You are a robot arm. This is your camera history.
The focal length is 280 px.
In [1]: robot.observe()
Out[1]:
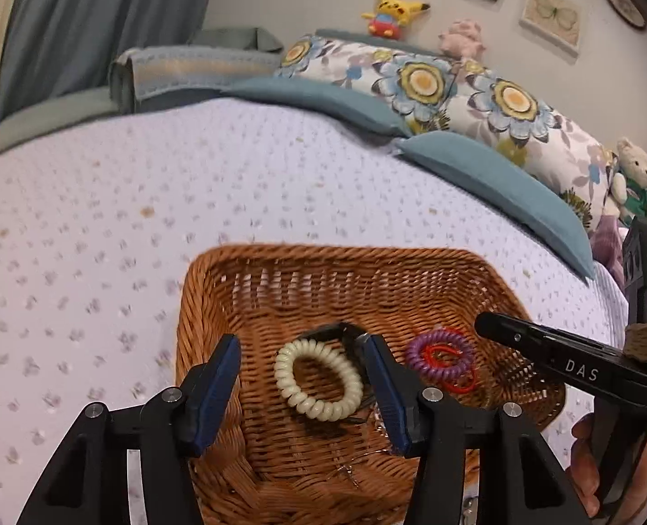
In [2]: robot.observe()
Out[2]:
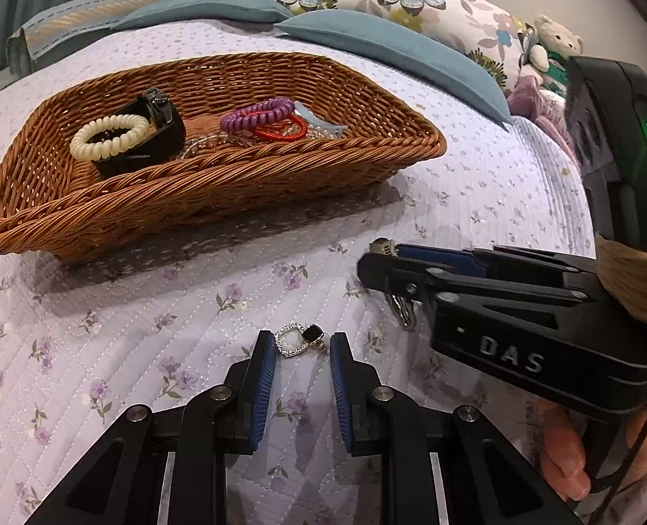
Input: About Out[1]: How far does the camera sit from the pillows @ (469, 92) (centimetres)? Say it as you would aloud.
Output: Seventy-one centimetres.
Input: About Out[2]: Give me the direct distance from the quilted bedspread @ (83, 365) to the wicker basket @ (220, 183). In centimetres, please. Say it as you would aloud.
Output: Ten centimetres.
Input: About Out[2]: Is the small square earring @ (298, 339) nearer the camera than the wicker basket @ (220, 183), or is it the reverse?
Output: The wicker basket.
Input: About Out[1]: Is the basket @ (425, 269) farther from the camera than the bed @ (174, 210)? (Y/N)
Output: N.
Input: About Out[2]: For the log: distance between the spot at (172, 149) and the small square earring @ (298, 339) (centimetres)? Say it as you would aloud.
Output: Thirteen centimetres.
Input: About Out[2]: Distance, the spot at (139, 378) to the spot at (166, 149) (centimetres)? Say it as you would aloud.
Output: Thirteen centimetres.
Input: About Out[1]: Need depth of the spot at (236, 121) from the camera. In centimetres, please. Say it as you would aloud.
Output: Sixty-five centimetres.
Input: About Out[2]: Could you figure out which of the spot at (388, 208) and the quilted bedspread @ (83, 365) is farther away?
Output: The spot at (388, 208).
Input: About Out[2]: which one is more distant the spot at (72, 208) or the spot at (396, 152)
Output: The spot at (396, 152).
